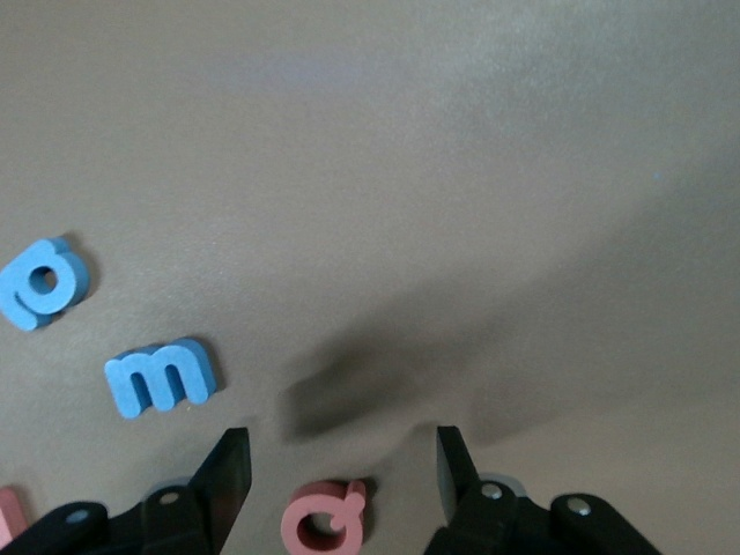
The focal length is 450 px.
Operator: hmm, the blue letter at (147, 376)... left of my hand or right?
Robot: The answer is left.
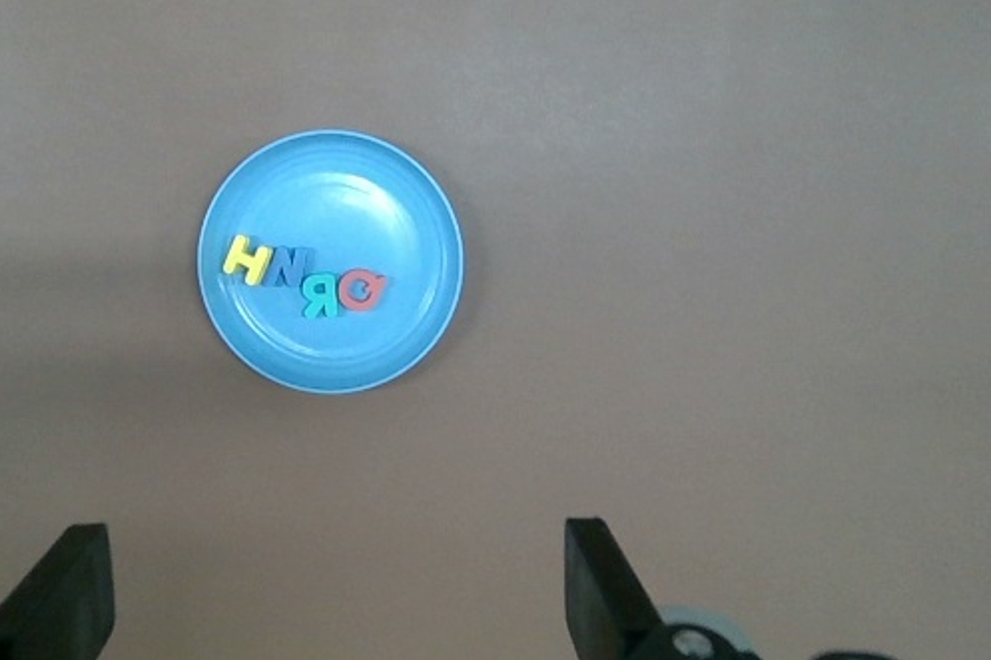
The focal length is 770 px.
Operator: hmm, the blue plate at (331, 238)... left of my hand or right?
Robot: The answer is left.
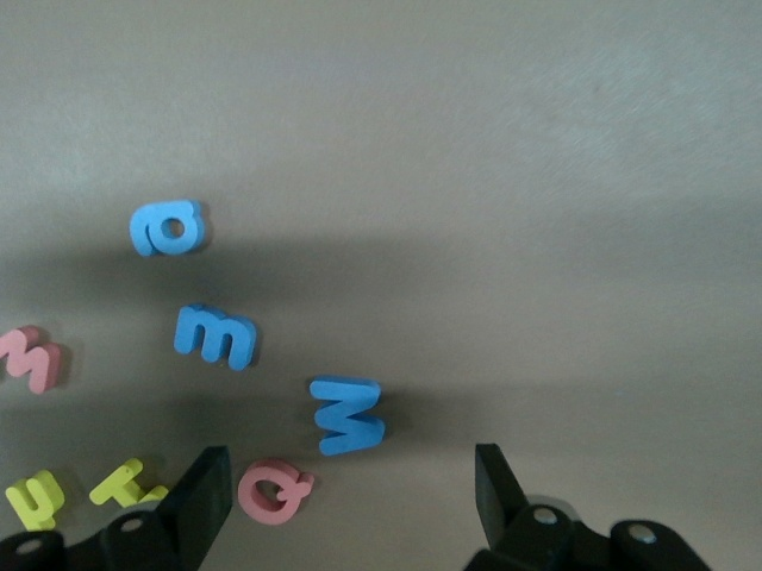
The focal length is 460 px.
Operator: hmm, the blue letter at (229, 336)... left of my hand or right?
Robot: The answer is left.
